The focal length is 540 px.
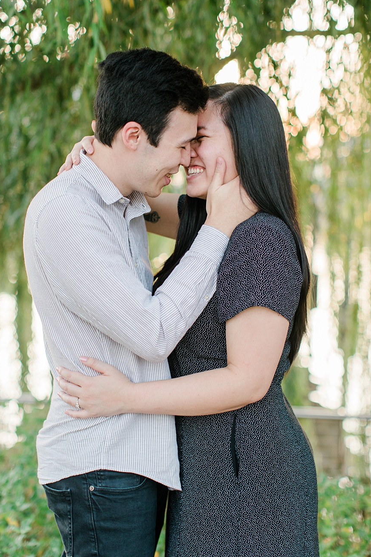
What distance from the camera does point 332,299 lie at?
3.15 m

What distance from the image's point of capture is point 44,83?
214cm

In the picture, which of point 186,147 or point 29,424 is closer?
point 186,147

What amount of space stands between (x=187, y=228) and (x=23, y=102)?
127 cm

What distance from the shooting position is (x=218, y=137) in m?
1.24

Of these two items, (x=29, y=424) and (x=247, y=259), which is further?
(x=29, y=424)

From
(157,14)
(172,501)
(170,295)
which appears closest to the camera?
(170,295)

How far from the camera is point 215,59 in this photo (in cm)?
213

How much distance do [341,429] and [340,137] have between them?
1.56 m

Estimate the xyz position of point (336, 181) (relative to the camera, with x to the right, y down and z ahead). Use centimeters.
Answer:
(81, -52, 289)

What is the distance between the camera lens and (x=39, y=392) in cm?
321

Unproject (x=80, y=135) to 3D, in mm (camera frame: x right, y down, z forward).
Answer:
(-465, -633, 2356)

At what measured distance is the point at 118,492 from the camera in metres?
1.06

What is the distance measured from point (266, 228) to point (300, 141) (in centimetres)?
135

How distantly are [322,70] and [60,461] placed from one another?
74.2 inches

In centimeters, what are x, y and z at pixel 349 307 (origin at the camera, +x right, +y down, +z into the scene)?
(94, 16, 308)

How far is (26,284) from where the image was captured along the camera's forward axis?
315 centimetres

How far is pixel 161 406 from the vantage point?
3.50ft

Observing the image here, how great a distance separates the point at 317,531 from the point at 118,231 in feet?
2.64

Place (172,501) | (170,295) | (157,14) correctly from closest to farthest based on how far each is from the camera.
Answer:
1. (170,295)
2. (172,501)
3. (157,14)

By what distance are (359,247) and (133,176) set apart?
7.07 feet

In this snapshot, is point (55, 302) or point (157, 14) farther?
point (157, 14)

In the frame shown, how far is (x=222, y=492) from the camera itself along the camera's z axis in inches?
44.6
